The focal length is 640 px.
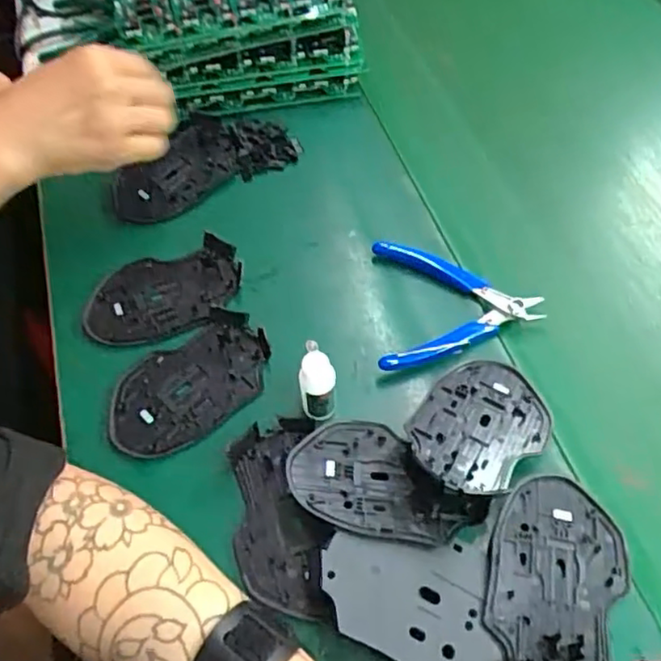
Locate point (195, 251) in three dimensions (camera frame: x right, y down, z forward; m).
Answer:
(-0.103, -0.060, 0.493)

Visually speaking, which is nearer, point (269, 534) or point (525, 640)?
point (525, 640)

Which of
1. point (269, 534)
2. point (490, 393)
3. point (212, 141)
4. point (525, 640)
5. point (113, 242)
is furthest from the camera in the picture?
point (212, 141)

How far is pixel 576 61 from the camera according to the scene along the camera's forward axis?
88.2 centimetres

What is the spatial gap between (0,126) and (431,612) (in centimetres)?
38.9

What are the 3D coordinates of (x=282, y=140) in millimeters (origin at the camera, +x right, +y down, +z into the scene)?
(-42, -166, 560)

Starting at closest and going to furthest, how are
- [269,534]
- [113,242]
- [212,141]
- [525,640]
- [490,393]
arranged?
[525,640]
[269,534]
[490,393]
[113,242]
[212,141]

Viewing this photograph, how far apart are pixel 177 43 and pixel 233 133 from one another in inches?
3.32

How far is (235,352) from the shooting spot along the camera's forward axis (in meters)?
0.45

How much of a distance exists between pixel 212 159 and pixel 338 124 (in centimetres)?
12.9

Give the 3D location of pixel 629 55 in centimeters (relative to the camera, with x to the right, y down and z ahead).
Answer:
(38.5, -35.4, 82.8)

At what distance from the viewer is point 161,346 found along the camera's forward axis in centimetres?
45.5

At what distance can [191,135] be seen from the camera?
0.55 metres

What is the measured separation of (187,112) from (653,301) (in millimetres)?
418

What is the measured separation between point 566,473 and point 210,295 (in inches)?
10.67

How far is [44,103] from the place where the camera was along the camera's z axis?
40.9 cm

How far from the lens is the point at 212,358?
0.45 meters

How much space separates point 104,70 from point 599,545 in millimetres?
427

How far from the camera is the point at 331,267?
1.623 feet

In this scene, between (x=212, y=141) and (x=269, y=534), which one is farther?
(x=212, y=141)

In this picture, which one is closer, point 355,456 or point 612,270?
point 355,456

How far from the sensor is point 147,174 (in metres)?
0.54

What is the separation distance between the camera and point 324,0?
55.7 cm
